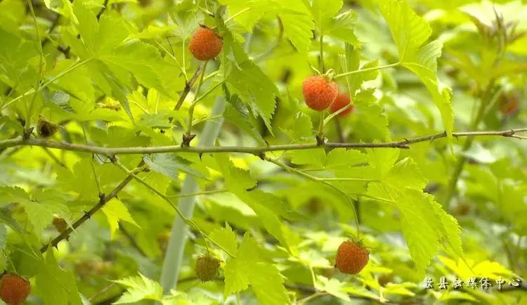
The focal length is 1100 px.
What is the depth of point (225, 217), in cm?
74.6
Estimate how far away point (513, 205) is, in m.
0.804
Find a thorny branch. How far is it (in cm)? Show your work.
Position in the image: (90, 212)
Edge pixels: (41, 252), (143, 163)
Size in the image = √((143 − 41)² + (252 − 163)²) = 135 px
Physical size ≈ 6.5 cm
Depth = focal length × physical size / size in the image = 1100 × 6.5 / 135 = 53.0 cm
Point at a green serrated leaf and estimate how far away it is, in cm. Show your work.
Position in the image: (116, 215)
Edge pixels: (112, 199), (113, 237)
Size in the image = √((113 − 112)² + (237 − 199)²) = 38 px
Physical size ≈ 1.9 cm
Depth = focal length × physical size / size in the image = 1100 × 1.9 / 38 = 55.0 cm
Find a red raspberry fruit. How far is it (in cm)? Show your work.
Position in the image: (319, 92)
Edge pixels: (303, 83), (334, 100)
Size in the image = √((334 − 303)² + (100 − 83)²) = 35 px
Physical size ≈ 1.5 cm
Depth = focal length × physical size / size in the image = 1100 × 1.5 / 35 = 47.1 cm
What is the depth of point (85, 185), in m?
0.551
